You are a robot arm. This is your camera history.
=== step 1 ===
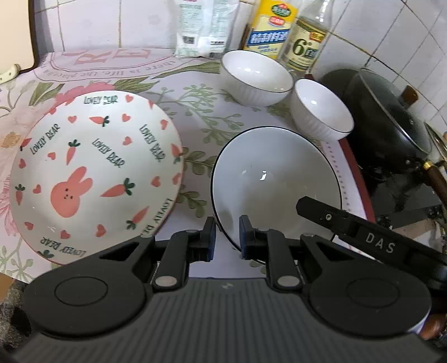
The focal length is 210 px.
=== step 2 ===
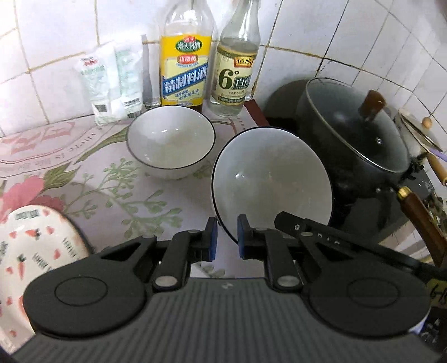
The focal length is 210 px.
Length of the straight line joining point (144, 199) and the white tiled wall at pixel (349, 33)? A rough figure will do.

Best guess: 21 inches.

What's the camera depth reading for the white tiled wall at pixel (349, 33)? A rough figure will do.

Roughly 13 inches.

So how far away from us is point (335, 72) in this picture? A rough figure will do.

Point (335, 72) sits about 17 inches away.

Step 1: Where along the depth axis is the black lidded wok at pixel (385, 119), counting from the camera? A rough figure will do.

Close to 11 inches.

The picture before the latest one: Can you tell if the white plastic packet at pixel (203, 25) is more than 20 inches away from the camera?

No.

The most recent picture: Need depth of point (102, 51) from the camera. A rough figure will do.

The camera is 9 inches from point (102, 51).

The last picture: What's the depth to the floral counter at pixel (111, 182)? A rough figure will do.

Roughly 11 inches.

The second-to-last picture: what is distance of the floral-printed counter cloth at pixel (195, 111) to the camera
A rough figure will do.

It's about 11 inches away.

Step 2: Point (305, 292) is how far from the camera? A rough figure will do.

Maybe 2 inches.

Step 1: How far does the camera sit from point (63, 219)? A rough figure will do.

About 6 inches from the camera.

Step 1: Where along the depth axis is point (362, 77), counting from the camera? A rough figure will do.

I'd say 13 inches.

